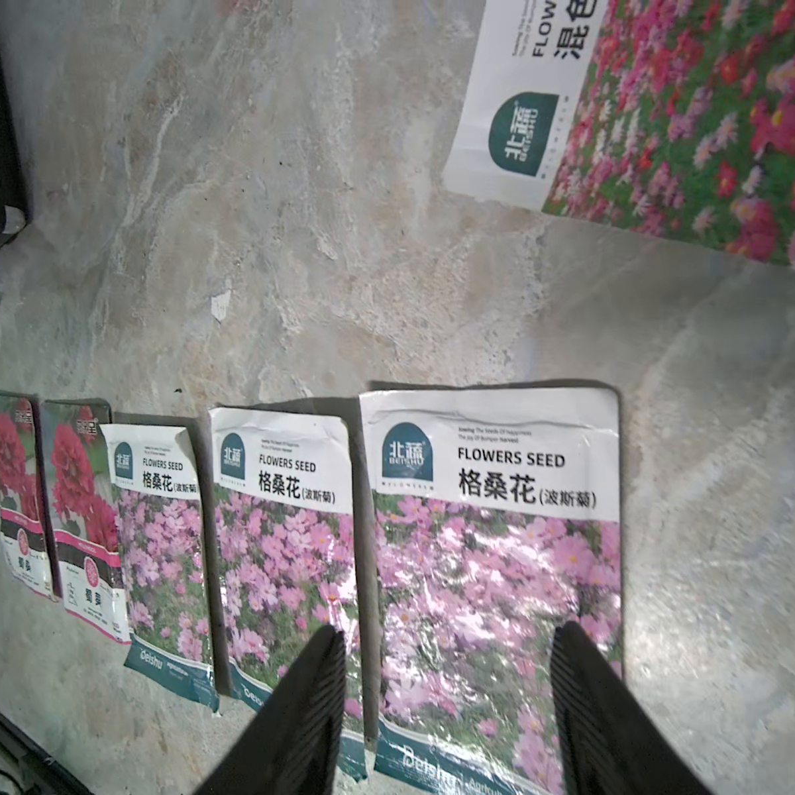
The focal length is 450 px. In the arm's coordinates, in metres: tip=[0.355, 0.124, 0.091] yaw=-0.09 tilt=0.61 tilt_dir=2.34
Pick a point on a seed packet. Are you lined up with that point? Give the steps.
Seed packet: at (495, 481)
Where the gripper would land if lowered vertically: (548, 518)
Offset right in the image ≈ -0.022 m
Offset up in the image ≈ 0.010 m
Image right, in the arm's axes = (cos(yaw), sin(yaw)) = (cos(-0.09), sin(-0.09)) = (0.996, -0.090)
Image up, in the arm's axes = (-sin(yaw), cos(yaw)) = (0.090, 0.996)
Move = offset right × image right + offset up × image up = -0.022 × (0.996, -0.090) + 0.010 × (0.090, 0.996) = (-0.021, 0.012) m
New position = tip + move = (0.355, 0.124) + (-0.021, 0.012) = (0.334, 0.136) m
Length of the move = √((-0.021)² + 0.012²) = 0.024 m
Lined up (within 0.02 m)? 0.024 ≥ 0.02, so no
